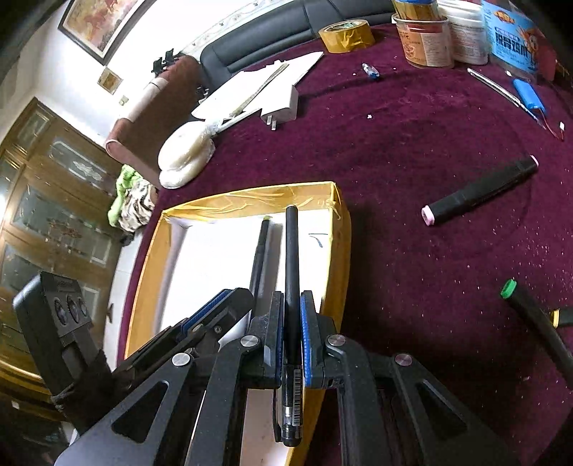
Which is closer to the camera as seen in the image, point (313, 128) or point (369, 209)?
point (369, 209)

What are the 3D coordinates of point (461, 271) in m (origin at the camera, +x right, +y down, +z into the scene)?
(0.121, 0.021, 0.119)

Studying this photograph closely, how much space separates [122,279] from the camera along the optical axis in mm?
2009

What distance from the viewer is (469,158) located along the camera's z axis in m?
0.137

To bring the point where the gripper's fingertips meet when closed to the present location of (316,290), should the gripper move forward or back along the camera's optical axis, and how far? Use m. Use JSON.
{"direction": "forward", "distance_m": 0.033}

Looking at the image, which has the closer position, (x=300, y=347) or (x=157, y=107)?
(x=300, y=347)

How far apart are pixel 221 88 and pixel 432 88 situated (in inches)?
18.82

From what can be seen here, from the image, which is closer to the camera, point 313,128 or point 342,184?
point 342,184

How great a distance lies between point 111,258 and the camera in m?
2.215

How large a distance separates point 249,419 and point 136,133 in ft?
4.503

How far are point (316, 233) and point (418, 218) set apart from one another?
0.274ft

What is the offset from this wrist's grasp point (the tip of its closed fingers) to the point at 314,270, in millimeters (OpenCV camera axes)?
(19, -14, 41)

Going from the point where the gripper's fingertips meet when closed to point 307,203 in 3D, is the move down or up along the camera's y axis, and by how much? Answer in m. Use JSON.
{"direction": "up", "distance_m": 0.068}

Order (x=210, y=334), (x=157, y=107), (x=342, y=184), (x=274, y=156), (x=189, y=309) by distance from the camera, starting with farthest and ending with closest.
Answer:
(x=157, y=107) > (x=274, y=156) > (x=189, y=309) > (x=342, y=184) > (x=210, y=334)

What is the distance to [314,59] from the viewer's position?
0.316m

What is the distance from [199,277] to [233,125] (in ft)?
0.885

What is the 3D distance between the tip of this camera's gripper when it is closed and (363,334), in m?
0.059

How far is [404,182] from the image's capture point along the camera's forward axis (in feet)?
0.535

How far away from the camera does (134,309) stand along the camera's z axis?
0.213 metres

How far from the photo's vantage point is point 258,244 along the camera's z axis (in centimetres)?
19.5

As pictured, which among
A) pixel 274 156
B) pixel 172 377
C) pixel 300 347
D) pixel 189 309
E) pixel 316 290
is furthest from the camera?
pixel 274 156

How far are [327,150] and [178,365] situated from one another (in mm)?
224

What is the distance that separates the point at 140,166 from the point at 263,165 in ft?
3.969

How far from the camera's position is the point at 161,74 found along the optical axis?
1007mm

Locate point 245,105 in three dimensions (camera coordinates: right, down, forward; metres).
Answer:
(-0.081, -0.257, 0.351)

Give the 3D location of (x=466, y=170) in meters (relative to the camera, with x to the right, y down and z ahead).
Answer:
(0.155, -0.063, 0.137)

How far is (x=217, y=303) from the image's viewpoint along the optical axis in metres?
0.137
